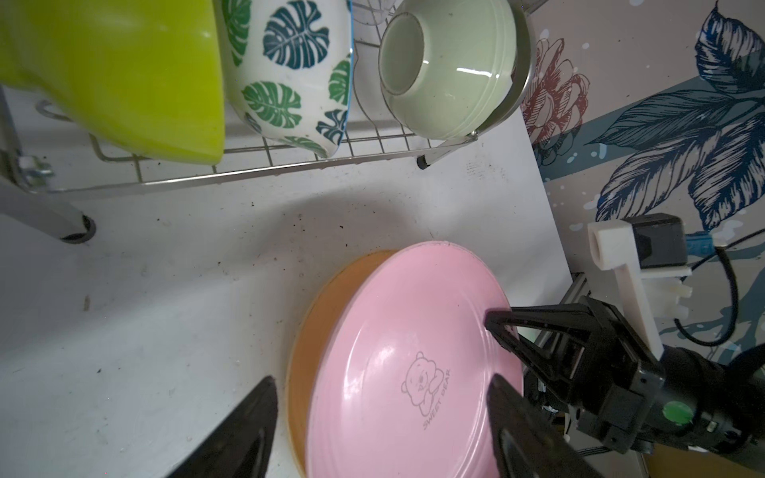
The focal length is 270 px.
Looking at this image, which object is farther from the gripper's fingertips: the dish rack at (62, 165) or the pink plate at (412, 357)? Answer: The dish rack
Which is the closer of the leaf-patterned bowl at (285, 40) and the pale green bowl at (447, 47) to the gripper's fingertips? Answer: The leaf-patterned bowl
